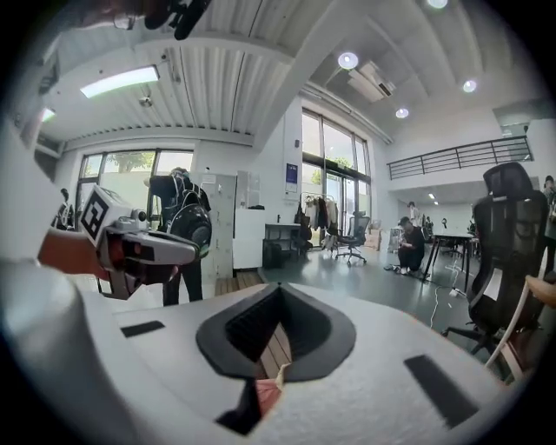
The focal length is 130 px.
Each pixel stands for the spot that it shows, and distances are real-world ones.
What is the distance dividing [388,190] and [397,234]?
2495 mm

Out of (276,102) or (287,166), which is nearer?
(276,102)

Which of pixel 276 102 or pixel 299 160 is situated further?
pixel 299 160

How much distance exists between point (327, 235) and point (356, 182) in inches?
105.11

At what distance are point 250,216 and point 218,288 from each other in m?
1.234

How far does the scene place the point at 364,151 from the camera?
187.54 inches

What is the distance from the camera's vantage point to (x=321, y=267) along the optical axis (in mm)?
2294

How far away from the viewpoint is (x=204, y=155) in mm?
2354

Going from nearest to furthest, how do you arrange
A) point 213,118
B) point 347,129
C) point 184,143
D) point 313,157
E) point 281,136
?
point 213,118, point 184,143, point 281,136, point 313,157, point 347,129

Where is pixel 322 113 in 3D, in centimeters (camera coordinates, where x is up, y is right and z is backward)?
(360.2, 153.9, -368.6)

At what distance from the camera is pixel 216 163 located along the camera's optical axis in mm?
2451

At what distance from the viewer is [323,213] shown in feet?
9.956

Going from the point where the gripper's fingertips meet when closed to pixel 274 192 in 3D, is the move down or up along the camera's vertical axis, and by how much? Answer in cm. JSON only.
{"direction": "up", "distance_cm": 61.2}

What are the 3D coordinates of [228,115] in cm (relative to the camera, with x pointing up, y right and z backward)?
(183.8, -89.9, -190.6)

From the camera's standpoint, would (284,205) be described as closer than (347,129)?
Yes

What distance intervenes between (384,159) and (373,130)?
1.457m

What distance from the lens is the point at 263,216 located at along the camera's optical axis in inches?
88.30

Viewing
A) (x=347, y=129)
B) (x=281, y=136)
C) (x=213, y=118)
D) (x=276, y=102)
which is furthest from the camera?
(x=347, y=129)

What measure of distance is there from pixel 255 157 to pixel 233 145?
566 millimetres

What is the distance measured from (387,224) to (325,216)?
4.069 meters

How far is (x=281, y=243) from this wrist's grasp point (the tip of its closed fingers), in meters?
2.769

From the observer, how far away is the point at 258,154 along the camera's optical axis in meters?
2.754

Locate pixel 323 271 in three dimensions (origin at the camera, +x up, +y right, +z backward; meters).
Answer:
(-0.932, 0.782, -2.088)

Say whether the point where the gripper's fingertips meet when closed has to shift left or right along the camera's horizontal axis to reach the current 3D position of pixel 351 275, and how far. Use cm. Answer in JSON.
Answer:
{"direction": "right", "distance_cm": 120.4}

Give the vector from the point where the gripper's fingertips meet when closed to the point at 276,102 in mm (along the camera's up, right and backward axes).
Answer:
(1576, -13, -1302)

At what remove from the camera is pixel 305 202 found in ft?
10.637

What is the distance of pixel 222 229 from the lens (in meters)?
2.061
